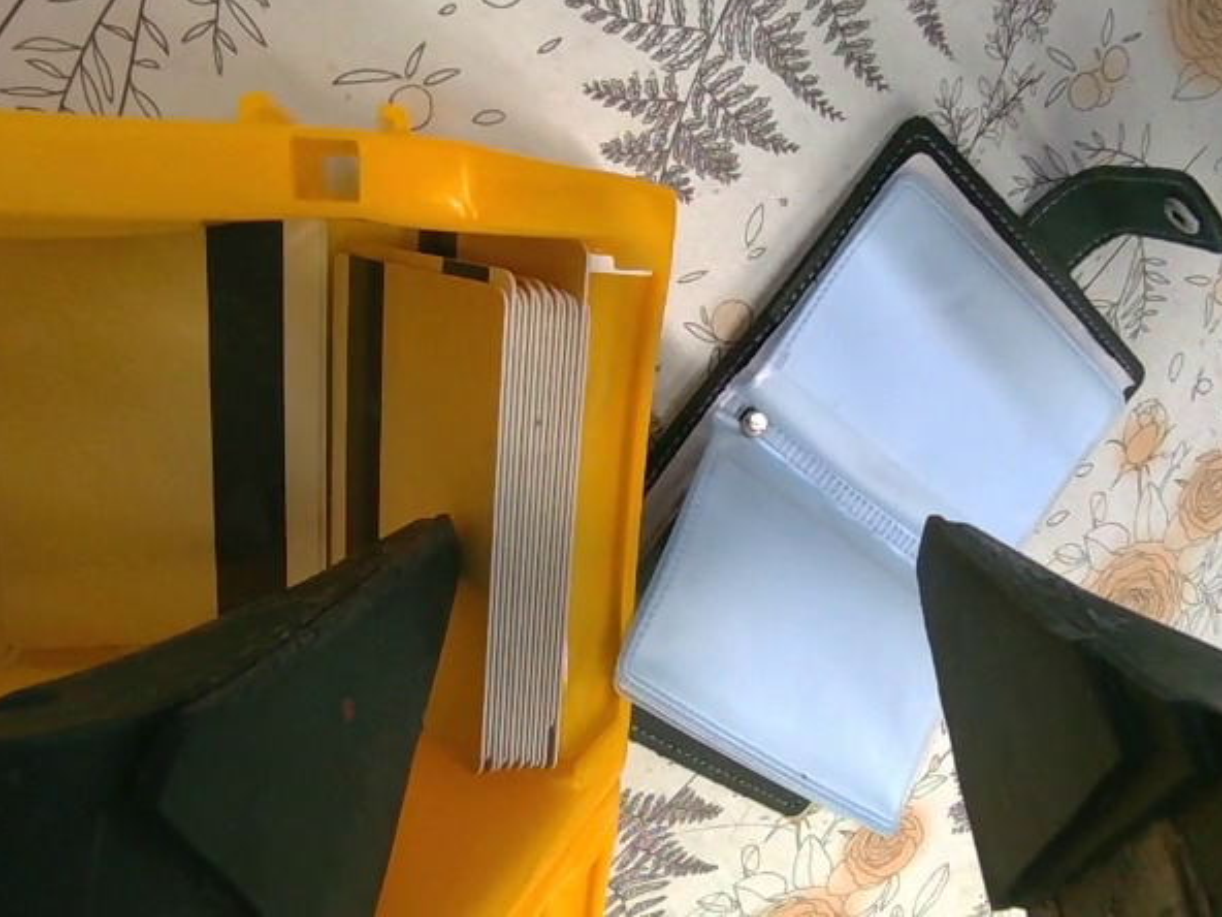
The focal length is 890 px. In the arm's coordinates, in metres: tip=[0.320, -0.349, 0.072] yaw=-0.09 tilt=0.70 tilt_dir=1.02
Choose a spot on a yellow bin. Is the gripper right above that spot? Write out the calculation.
Yellow bin: at (17, 471)
Where the gripper would land: (653, 500)
Offset right in the picture ≈ -0.111 m
Offset up in the picture ≈ 0.008 m
Picture right, in the arm's axes = (cos(yaw), sin(yaw)) = (cos(-0.09), sin(-0.09)) = (0.996, -0.090)
Picture up, in the arm's axes = (-sin(yaw), cos(yaw)) = (0.090, 0.996)
Move = offset right * picture right + offset up * picture up = -0.111 * (0.996, -0.090) + 0.008 * (0.090, 0.996) = (-0.110, 0.018) m
Goal = tip + move = (0.320, -0.349) + (-0.110, 0.018) = (0.210, -0.331) m
Distance to move = sqrt((-0.110)^2 + 0.018^2) = 0.111 m
Lined up (within 0.02 m)? 0.111 >= 0.02, so no
